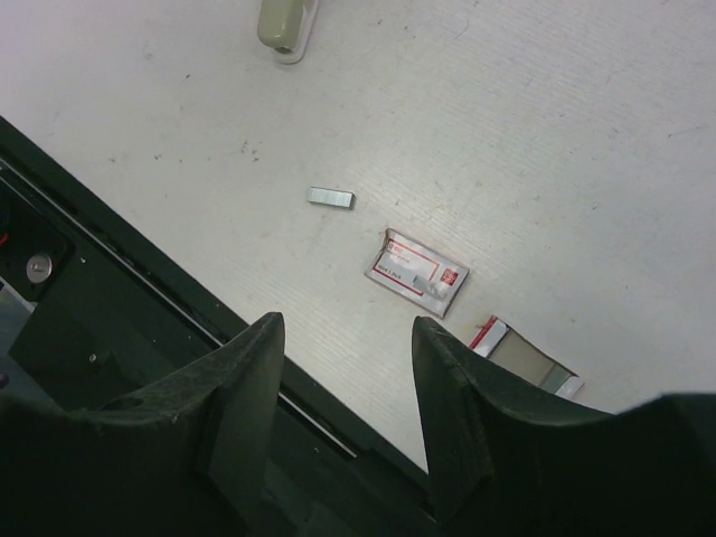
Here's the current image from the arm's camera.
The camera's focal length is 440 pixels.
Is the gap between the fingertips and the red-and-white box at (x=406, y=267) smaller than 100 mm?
No

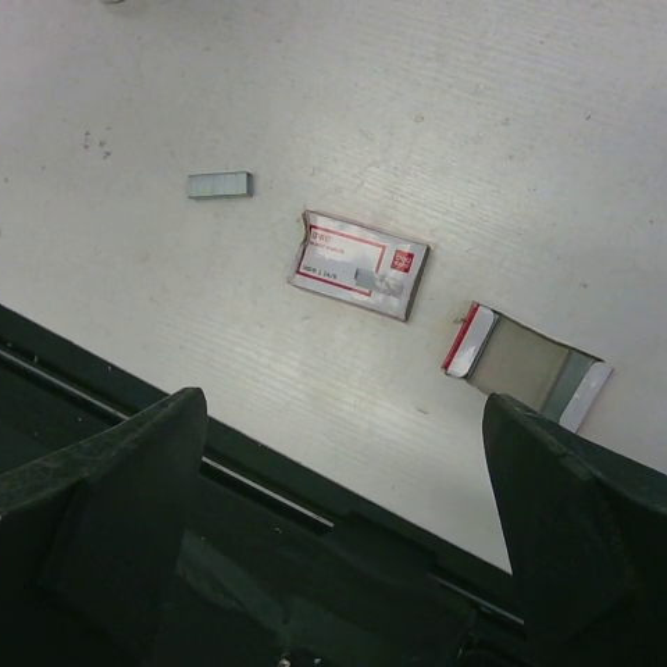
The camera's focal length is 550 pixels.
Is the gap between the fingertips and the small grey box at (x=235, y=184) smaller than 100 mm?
No

